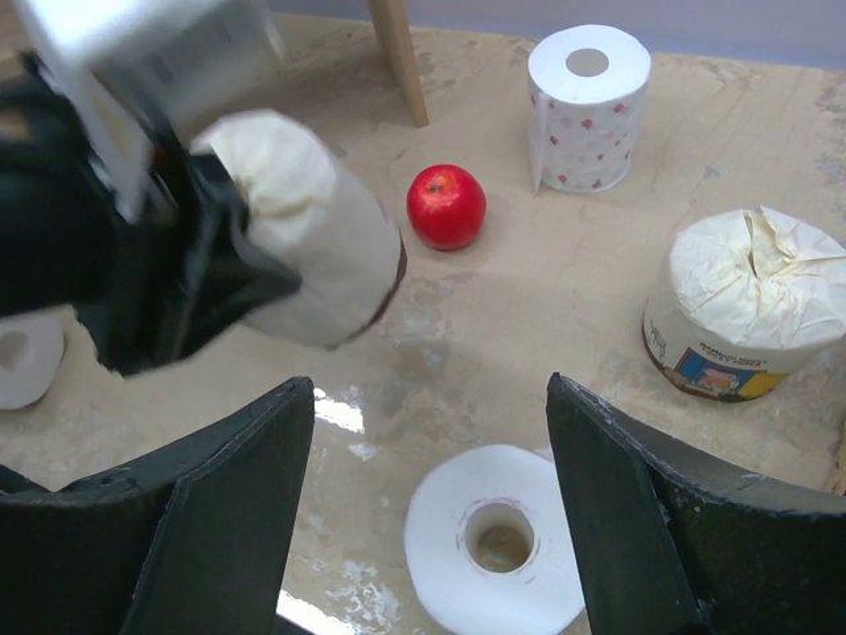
closer to camera (the cream-wrapped paper towel roll at [747, 303] vs the bare white roll at [33, 336]): the cream-wrapped paper towel roll
the red apple at [447, 204] real width: 7.4 cm
the red apple at [447, 204] distance from viewpoint: 47.5 cm
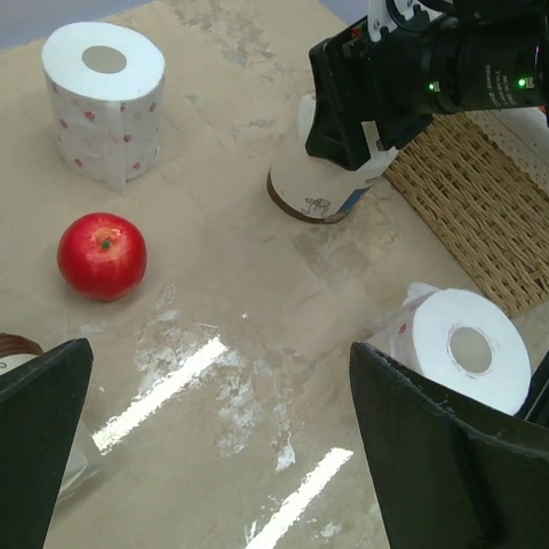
the cream-wrapped paper towel roll at [104, 69] real width: 9.8 cm
the cream-wrapped paper towel roll at [104, 69] distance from viewpoint: 41.3 cm
